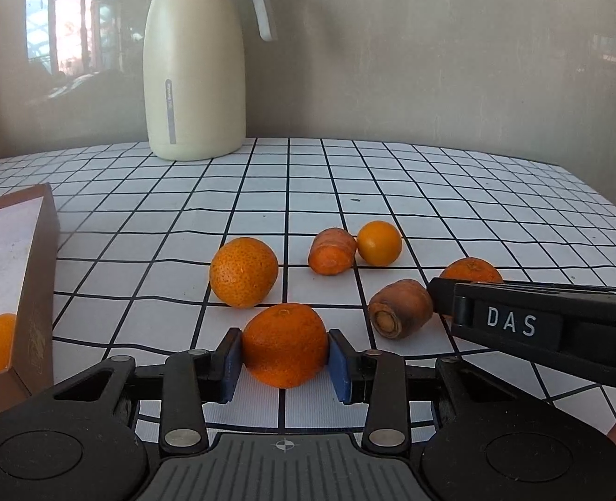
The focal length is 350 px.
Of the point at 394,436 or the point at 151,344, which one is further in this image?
the point at 151,344

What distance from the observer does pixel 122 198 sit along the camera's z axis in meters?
0.316

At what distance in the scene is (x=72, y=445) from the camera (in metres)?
0.047

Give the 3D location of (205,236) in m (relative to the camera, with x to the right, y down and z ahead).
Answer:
(-0.080, -0.011, 0.262)

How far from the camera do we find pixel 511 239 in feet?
0.936

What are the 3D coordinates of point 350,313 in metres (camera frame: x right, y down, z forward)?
(0.025, 0.037, 0.200)

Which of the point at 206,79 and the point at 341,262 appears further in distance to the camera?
the point at 206,79

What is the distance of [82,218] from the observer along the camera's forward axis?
28.1 cm

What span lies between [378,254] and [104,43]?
55.1cm

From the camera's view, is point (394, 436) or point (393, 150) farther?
point (393, 150)

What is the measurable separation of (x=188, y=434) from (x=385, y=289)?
13.7 cm

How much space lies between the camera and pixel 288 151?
45.0 centimetres

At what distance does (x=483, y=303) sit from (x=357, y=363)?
0.162 ft

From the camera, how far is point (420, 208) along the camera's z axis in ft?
1.065

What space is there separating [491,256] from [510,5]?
19.22 inches

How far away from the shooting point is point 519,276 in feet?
0.782

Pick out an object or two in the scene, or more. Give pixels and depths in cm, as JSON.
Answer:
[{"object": "mandarin", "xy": [284, 332], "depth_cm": 13.2}, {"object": "brown box", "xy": [38, 285], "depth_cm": 15.7}, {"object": "checked tablecloth", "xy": [332, 192], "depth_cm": 34.4}, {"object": "cream thermos jug", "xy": [194, 57], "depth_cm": 34.3}]

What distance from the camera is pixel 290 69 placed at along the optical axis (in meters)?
0.480
